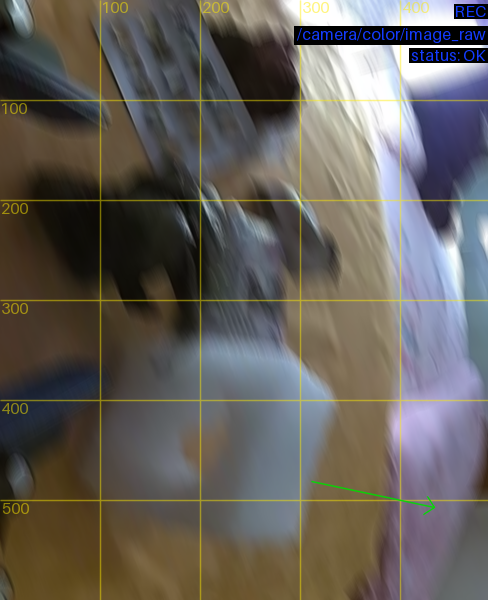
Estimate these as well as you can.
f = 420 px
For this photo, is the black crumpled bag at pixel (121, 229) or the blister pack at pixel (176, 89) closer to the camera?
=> black crumpled bag
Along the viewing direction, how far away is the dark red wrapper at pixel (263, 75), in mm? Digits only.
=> 197
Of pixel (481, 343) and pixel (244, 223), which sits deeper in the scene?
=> pixel (481, 343)
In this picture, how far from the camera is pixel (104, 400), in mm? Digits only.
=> 153
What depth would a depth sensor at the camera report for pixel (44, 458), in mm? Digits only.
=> 134
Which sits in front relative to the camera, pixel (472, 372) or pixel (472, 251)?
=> pixel (472, 372)
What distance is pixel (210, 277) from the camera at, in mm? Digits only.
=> 149
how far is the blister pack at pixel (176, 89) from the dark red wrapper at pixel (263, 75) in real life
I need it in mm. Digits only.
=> 51
